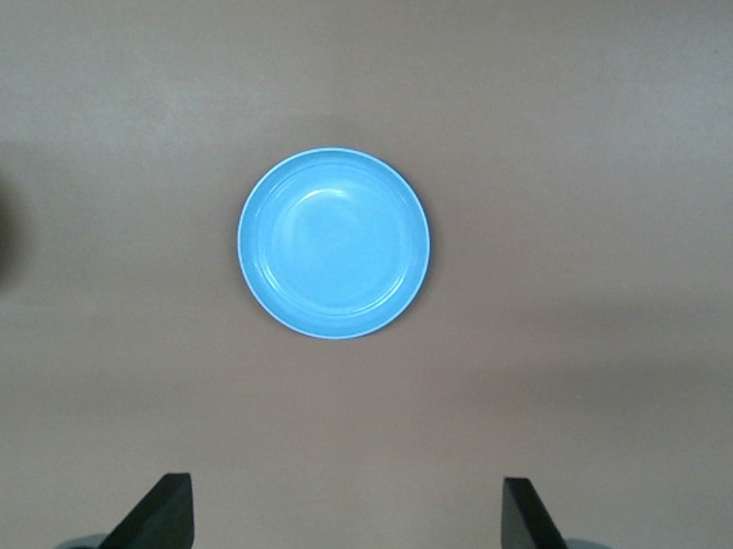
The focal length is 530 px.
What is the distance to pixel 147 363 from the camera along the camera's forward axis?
0.604 m

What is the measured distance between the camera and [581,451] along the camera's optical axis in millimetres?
594

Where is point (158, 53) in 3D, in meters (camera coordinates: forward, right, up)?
(0.552, -0.212, 0.226)

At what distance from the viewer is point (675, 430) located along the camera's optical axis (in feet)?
1.918

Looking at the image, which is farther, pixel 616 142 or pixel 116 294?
pixel 116 294

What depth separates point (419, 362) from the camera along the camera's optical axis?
0.587m

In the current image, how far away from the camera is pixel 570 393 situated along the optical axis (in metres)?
0.584

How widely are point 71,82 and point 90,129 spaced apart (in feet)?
0.164

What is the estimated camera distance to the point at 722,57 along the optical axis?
523mm

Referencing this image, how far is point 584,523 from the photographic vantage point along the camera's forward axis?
0.608m

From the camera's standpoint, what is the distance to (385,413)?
59.9cm

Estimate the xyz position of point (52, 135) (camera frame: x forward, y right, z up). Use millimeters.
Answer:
(570, -331, 147)

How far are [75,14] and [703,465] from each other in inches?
33.30

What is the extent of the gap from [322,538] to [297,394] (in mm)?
188

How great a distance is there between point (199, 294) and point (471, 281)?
300mm

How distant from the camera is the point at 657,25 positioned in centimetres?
52.2

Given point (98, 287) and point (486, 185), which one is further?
point (98, 287)

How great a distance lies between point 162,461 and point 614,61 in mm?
666

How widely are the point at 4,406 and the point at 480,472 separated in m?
0.563

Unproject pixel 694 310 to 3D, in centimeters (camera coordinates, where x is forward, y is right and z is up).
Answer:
(56.3, 36.2, -4.0)

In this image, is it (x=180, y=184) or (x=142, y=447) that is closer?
(x=180, y=184)
